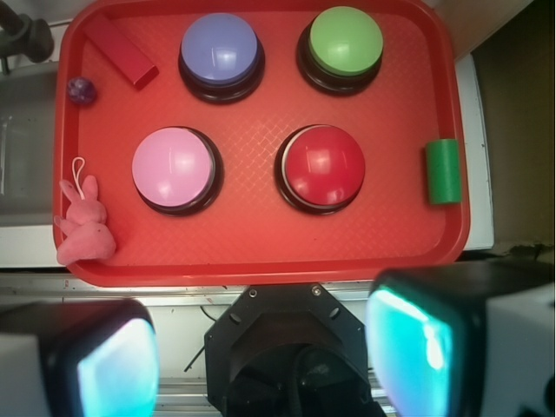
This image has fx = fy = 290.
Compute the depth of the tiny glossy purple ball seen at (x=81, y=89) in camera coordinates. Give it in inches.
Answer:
10.3in
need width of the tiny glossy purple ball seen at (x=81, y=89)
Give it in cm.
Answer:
2.5cm
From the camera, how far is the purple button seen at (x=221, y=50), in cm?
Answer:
25.5cm
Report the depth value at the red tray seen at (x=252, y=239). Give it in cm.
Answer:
28.3cm
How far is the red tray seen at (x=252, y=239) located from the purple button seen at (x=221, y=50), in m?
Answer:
0.178m
